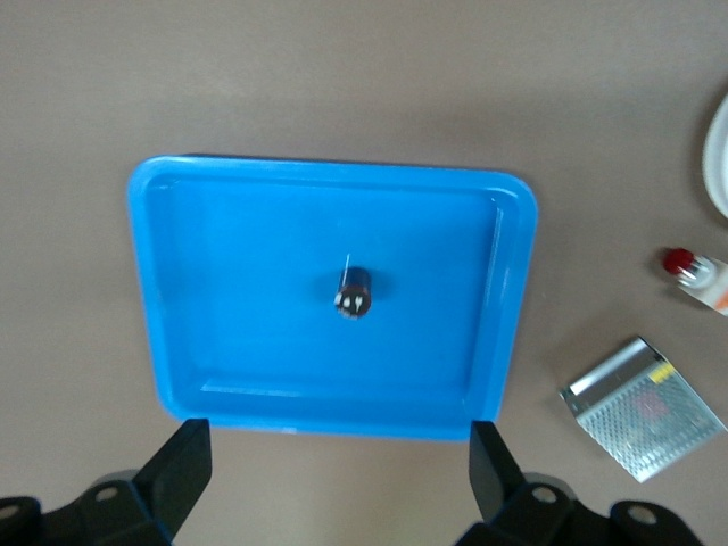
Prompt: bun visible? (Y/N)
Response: N

Prompt: Estimate the sideways and vertical offset of the blue tray at pixel (511, 296) from the gripper's line of sight. (in cm)
Response: 13.6 centimeters to the right / 2.7 centimeters up

Prompt: Tell me the along-axis distance from the gripper's tips to the stubby black cylinder. (in cm)
Response: roughly 20.3 centimeters

